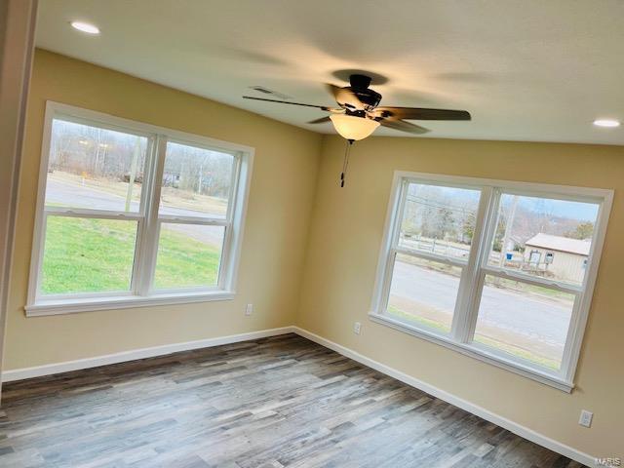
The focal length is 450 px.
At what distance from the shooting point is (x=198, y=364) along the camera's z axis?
4082mm

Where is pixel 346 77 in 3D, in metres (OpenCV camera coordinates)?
(0.20, -0.90, 2.55)

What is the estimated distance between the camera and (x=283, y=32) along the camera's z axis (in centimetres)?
198

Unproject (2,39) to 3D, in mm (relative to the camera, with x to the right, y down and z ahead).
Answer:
(-425, -267, 611)

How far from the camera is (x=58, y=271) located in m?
3.51

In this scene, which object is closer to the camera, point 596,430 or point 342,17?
point 342,17

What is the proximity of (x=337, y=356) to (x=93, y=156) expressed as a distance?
10.1 feet

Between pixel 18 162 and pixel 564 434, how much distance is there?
4040mm

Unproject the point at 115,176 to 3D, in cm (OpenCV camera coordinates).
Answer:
(-162, -47, 367)

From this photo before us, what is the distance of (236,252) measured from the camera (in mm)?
4590

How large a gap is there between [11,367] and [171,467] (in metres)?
1.62

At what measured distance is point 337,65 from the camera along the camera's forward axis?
2.34 m

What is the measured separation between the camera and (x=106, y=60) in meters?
3.12

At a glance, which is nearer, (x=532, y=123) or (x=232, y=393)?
(x=532, y=123)

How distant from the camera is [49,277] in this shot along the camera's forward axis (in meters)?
3.46

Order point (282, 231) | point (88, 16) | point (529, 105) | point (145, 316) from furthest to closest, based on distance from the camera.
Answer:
point (282, 231) > point (145, 316) > point (529, 105) > point (88, 16)

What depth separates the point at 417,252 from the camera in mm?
4418

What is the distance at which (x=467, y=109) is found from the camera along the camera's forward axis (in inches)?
114

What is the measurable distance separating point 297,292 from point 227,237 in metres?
1.24

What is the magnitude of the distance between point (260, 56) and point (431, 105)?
120 centimetres

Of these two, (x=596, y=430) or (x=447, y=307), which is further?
(x=447, y=307)

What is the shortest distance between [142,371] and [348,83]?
2856mm

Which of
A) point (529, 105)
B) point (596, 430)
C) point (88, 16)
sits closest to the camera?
point (88, 16)
